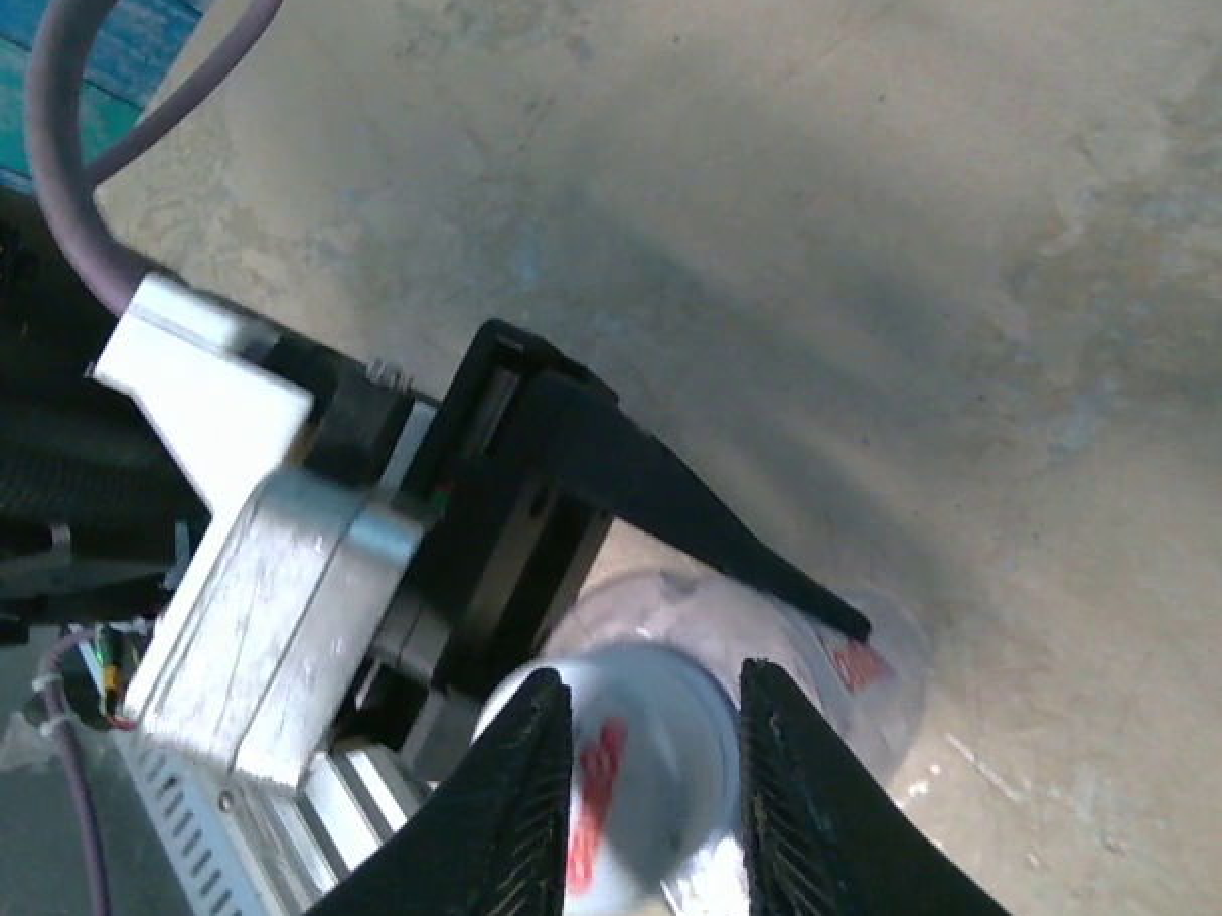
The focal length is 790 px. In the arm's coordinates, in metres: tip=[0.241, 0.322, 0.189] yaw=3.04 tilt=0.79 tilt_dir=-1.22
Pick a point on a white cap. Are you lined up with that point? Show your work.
White cap: pixel (655, 733)
Spot straight below the gripper: (669, 703)
Offset right in the image ≈ -0.002 m
Offset up in the image ≈ -0.003 m
Image right, in the arm's axes = (cos(yaw), sin(yaw)) = (cos(3.04), sin(3.04)) = (-0.995, 0.101)
Image up, in the arm's axes = (-sin(yaw), cos(yaw)) = (-0.101, -0.995)
Move = offset right × image right + offset up × image up = -0.002 × (-0.995, 0.101) + (-0.003) × (-0.101, -0.995) = (0.002, 0.003) m
Target = tip + move = (0.241, 0.322) + (0.002, 0.003) = (0.243, 0.325) m
Length of the move = √(0.002² + 0.003²) = 0.004 m
Lined up (within 0.02 m)? 0.004 < 0.02, so yes
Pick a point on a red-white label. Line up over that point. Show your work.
Red-white label: pixel (600, 753)
Spot straight below the gripper: (669, 703)
Offset right in the image ≈ -0.008 m
Offset up in the image ≈ -0.006 m
Image right, in the arm's axes = (cos(yaw), sin(yaw)) = (cos(3.04), sin(3.04)) = (-0.995, 0.101)
Image up, in the arm's axes = (-sin(yaw), cos(yaw)) = (-0.101, -0.995)
Move = offset right × image right + offset up × image up = -0.008 × (-0.995, 0.101) + (-0.006) × (-0.101, -0.995) = (0.009, 0.005) m
Target = tip + move = (0.241, 0.322) + (0.009, 0.005) = (0.250, 0.327) m
Length of the move = √(0.009² + 0.005²) = 0.010 m
Already lined up (within 0.02 m)? 0.010 < 0.02, so yes
